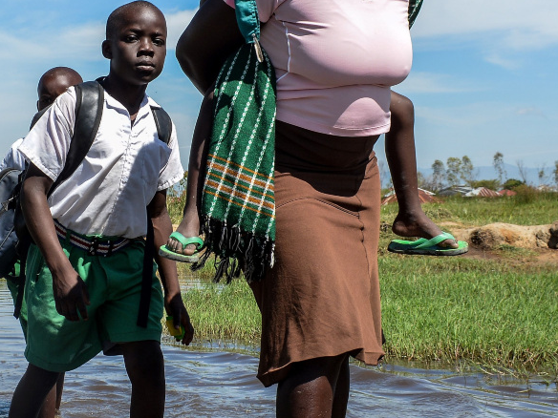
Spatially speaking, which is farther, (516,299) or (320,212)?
(516,299)

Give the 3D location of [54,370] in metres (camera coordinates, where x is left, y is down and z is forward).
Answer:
(0.85, 0.62, 3.70)

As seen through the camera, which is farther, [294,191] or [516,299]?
[516,299]

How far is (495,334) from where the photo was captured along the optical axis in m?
6.87

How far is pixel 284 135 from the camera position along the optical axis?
118 inches

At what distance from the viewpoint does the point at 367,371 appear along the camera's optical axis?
6312 millimetres

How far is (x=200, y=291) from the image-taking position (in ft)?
35.9

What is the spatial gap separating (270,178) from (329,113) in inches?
10.4

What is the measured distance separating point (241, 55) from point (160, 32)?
2.47 ft

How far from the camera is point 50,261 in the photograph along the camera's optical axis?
3320 millimetres

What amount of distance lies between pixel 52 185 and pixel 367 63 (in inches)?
51.3

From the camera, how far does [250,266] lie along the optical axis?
114 inches

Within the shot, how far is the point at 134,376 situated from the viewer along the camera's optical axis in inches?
142

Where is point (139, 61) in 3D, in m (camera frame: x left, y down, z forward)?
(0.51, -0.54, 3.57)

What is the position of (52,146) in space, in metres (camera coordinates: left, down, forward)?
(0.82, -0.23, 3.49)

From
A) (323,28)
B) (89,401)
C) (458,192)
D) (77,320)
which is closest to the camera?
(323,28)

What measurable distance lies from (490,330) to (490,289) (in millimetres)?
2758

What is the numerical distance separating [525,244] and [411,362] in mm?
11347

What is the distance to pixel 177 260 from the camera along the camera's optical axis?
2.90m

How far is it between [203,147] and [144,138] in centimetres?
73

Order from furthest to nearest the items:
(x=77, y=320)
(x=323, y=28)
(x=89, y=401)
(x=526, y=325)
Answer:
(x=526, y=325)
(x=89, y=401)
(x=77, y=320)
(x=323, y=28)

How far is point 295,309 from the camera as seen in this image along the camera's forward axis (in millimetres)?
2896

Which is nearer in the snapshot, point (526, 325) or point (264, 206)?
point (264, 206)
